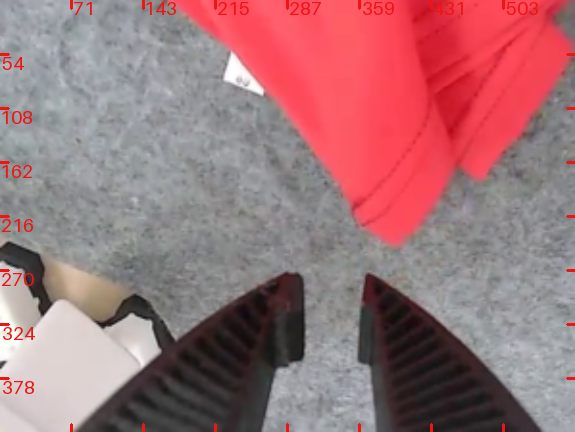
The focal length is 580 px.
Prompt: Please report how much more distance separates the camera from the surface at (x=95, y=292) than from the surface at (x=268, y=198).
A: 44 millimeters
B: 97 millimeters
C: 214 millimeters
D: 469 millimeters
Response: A: 44 millimeters

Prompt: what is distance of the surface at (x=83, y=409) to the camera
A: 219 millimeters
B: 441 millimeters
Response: A: 219 millimeters

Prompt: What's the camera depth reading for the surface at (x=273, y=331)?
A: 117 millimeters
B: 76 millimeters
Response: A: 117 millimeters

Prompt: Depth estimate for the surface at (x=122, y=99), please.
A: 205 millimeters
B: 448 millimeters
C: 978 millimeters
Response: A: 205 millimeters

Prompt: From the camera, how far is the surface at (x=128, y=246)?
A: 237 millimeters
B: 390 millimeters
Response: A: 237 millimeters

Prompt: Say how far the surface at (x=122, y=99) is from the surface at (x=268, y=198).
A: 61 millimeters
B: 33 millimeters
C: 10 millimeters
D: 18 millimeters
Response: A: 61 millimeters

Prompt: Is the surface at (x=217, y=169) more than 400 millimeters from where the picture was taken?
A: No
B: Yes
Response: A: No

